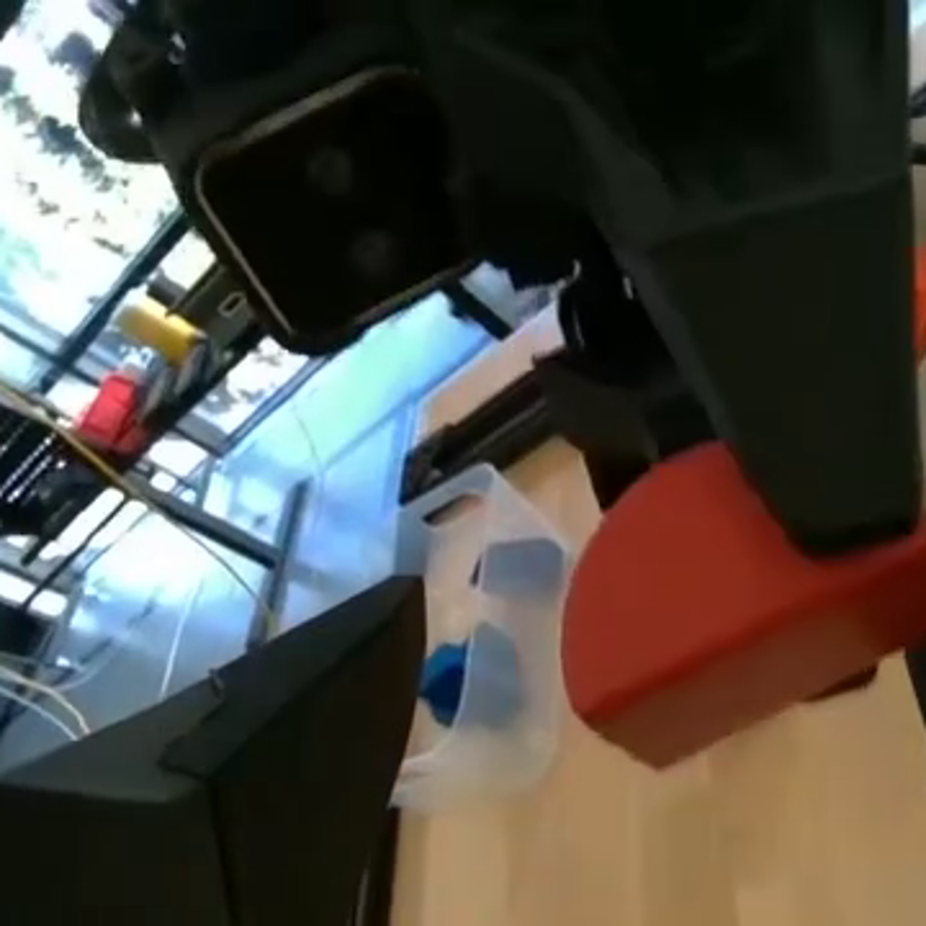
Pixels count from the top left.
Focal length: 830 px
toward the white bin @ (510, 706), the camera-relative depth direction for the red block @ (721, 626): farther
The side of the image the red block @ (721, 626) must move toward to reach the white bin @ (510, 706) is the left.
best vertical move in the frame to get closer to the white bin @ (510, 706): down
